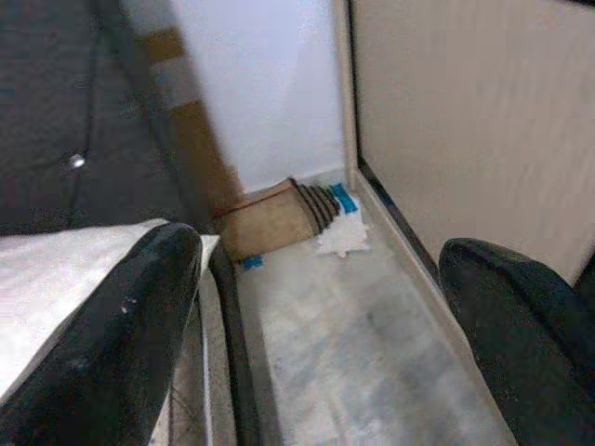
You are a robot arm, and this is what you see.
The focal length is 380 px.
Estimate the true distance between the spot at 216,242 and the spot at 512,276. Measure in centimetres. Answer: About 51.7 cm, straight-line.
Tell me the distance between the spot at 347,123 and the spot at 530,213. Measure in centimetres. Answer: About 69.7 cm, straight-line.
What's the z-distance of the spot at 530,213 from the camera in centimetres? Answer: Somewhere near 51.7 cm.
